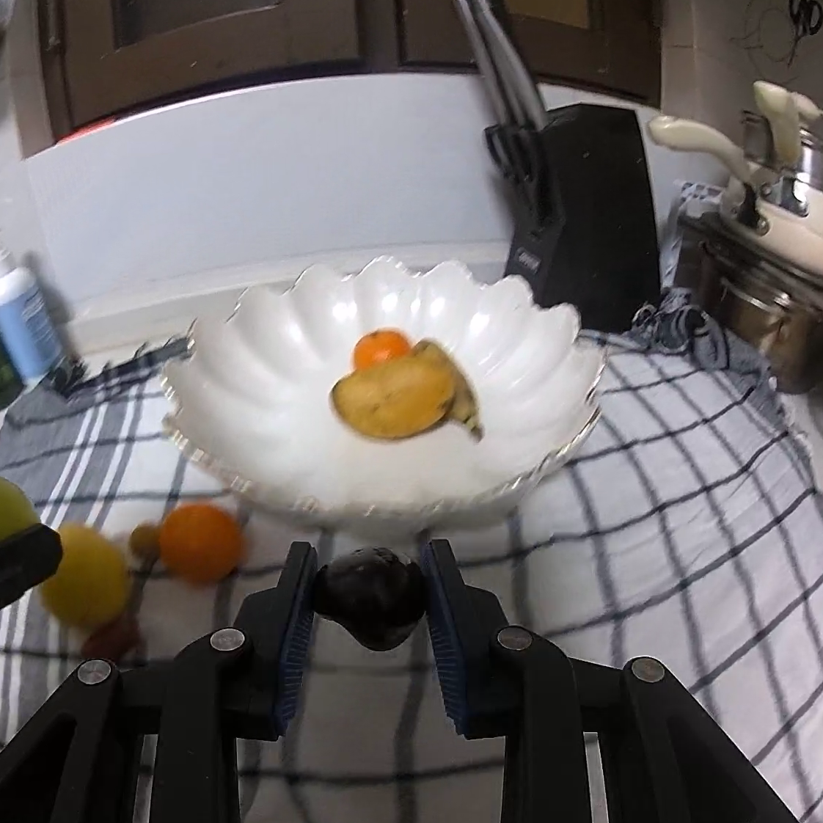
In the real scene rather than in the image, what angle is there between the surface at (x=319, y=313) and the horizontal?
52°
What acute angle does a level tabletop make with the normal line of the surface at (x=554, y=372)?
32°
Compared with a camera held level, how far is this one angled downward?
38°
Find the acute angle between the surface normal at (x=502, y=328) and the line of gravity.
49°
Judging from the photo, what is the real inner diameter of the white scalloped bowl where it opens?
0.270 m
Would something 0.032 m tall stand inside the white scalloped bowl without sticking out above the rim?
Yes
